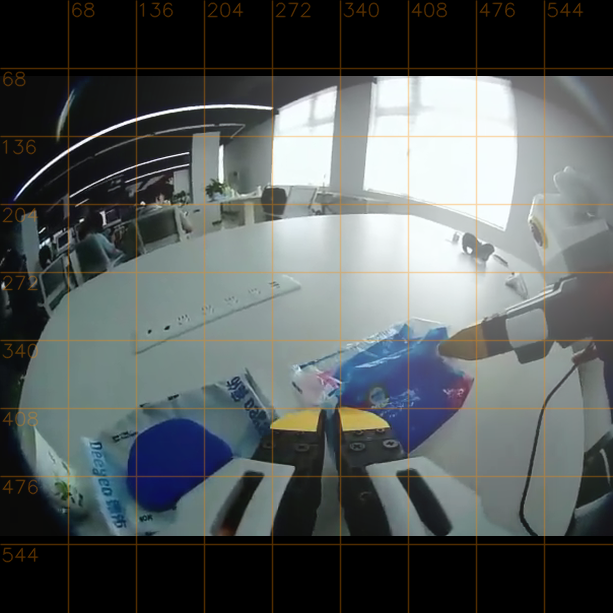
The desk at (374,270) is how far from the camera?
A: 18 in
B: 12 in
A

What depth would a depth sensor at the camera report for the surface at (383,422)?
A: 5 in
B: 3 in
B

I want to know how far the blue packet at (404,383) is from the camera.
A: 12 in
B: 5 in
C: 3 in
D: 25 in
B

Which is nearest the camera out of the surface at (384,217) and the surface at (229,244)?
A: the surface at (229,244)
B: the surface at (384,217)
A

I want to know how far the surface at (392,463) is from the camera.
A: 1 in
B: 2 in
B

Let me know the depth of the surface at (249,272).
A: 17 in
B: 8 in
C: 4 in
A

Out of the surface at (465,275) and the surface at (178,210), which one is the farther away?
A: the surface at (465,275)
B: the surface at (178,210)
B

